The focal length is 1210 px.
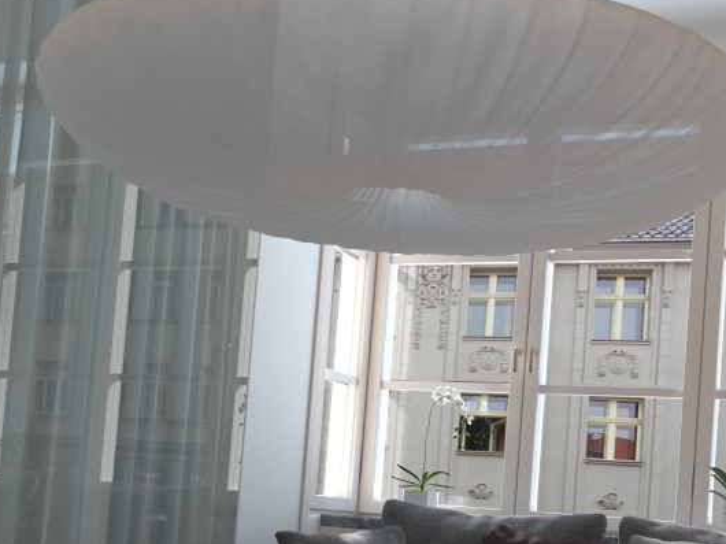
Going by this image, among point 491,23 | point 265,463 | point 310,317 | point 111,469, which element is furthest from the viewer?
point 310,317

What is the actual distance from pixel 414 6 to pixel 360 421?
10.8ft

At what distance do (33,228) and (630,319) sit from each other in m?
60.1

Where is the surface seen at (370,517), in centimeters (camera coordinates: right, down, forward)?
(3, 102, 496)

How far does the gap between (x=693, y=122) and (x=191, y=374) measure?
2.19 m

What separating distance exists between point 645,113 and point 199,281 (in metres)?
2.18

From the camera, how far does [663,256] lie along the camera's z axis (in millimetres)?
4679

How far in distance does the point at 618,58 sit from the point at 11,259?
1821mm

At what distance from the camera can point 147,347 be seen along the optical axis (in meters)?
3.71

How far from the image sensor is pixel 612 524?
4.52m

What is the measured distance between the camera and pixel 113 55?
6.97ft

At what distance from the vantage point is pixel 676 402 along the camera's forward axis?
59.5 m

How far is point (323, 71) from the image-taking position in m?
1.99

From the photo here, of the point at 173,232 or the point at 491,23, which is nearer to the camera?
the point at 491,23

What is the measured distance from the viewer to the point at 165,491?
3.76 meters

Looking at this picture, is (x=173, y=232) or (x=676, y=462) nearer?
(x=173, y=232)

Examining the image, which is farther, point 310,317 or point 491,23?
point 310,317

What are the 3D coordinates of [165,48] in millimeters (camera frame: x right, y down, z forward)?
(-320, -356, 2049)

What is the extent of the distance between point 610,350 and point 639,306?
2.63 meters

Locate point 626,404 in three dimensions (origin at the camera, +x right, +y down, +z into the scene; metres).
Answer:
(13.36, 6.68, 60.75)

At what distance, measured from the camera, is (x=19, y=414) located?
3.19 m

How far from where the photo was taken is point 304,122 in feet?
6.90

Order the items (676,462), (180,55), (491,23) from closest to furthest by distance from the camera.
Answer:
(491,23), (180,55), (676,462)
